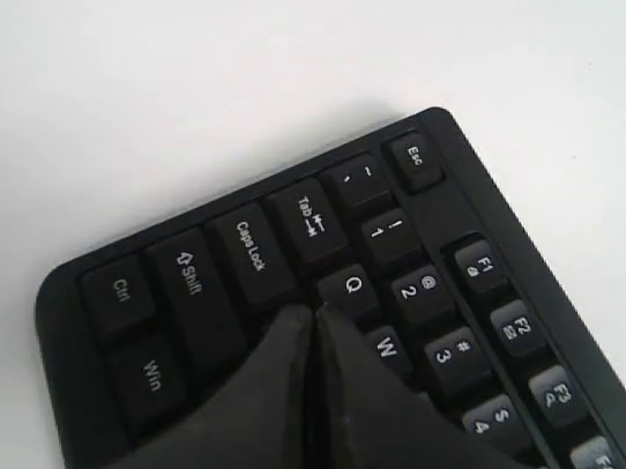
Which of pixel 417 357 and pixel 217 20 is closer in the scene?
pixel 417 357

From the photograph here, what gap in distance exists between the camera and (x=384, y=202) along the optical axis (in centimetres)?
17.0

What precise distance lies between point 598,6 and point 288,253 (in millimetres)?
165

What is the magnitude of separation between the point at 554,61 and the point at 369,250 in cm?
11.4

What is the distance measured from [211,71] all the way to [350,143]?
0.203ft

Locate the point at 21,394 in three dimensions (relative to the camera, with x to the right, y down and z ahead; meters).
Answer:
(-0.083, 0.045, 0.163)

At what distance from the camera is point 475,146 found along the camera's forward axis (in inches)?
7.89

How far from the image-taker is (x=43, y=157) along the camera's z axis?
0.614ft

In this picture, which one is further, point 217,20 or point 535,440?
point 217,20

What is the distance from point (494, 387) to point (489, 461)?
98 millimetres

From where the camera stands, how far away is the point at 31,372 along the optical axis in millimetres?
165

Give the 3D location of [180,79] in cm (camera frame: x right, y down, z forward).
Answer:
(-4.7, -5.5, 20.1)

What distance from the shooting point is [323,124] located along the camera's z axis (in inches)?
7.83

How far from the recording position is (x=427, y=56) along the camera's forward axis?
0.212 meters

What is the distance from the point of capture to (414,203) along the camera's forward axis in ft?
0.558

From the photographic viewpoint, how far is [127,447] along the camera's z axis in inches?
5.82

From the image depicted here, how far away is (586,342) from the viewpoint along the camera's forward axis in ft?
0.520

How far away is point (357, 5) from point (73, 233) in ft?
0.437

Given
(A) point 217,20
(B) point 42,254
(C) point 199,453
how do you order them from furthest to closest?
1. (A) point 217,20
2. (B) point 42,254
3. (C) point 199,453

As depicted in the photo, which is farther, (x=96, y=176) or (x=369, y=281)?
(x=96, y=176)

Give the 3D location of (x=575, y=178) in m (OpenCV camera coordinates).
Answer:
(0.091, -0.019, 0.199)

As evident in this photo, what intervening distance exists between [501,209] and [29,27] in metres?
0.175

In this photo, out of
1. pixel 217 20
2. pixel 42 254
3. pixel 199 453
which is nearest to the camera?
pixel 199 453
